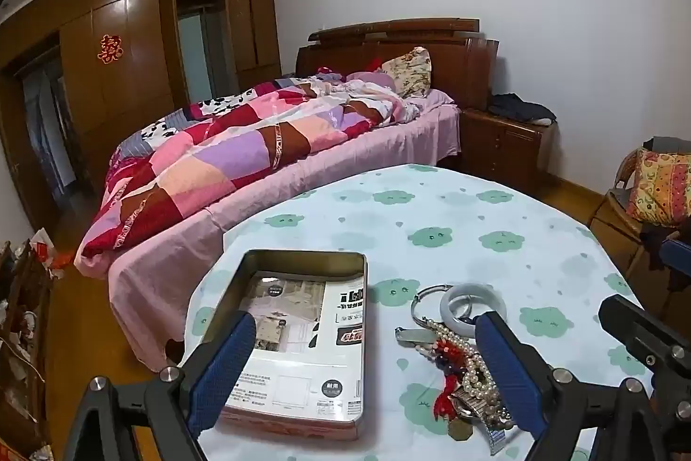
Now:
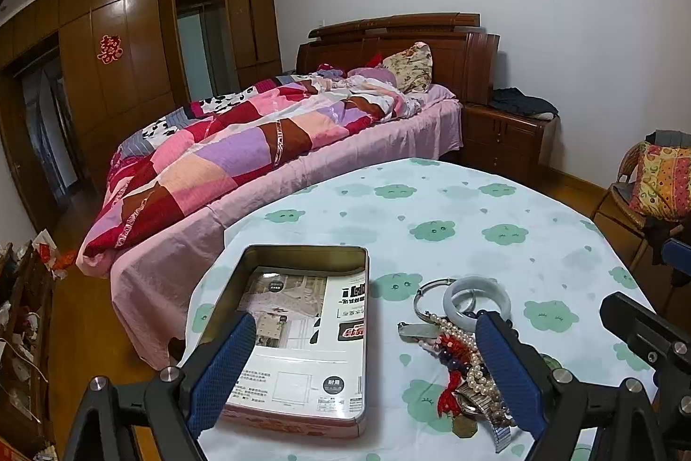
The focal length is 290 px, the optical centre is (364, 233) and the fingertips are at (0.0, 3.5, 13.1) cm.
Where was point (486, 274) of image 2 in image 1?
[482, 280]
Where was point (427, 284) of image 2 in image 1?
[424, 290]
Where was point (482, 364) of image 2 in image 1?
[477, 369]
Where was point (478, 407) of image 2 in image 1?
[473, 410]
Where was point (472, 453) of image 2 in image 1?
[469, 455]
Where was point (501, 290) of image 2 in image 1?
[497, 296]
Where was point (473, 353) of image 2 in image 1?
[468, 358]
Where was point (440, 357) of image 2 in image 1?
[436, 361]
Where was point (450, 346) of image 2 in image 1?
[446, 351]
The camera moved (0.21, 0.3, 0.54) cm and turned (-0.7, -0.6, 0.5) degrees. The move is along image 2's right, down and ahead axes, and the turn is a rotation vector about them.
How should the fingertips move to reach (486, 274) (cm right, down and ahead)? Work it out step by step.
Match in image 1: (482, 280)
Lens distortion: small
With the camera's turn undone = (482, 280) rotated by (0.7, 0.6, -0.5) degrees = (486, 276)
Disparity in y = 276 - 274 = 2 px, too small to triangulate
Depth ~ 33.2 cm
Right of the camera ~ 15.0 cm
Down from the camera ~ 5.1 cm
Offset = (right, down, depth) - fingertips = (15.0, 5.1, 33.2) - (0.0, 3.5, 13.1) = (15.0, 1.6, 20.1) cm
Between the fingers? no
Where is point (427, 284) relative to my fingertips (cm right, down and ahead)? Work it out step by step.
Match in image 1: (424, 290)
Lens distortion: small
With the camera's turn undone = (424, 290) rotated by (0.7, 0.6, -0.5) degrees = (428, 286)
Disparity in y = 286 - 284 = 2 px, too small to triangulate
Depth ~ 32.6 cm
Right of the camera ~ 7.2 cm
Down from the camera ~ 5.9 cm
Offset = (right, down, depth) - fingertips = (7.2, 5.9, 32.6) - (0.0, 3.5, 13.1) = (7.2, 2.4, 19.5) cm
Between the fingers? no
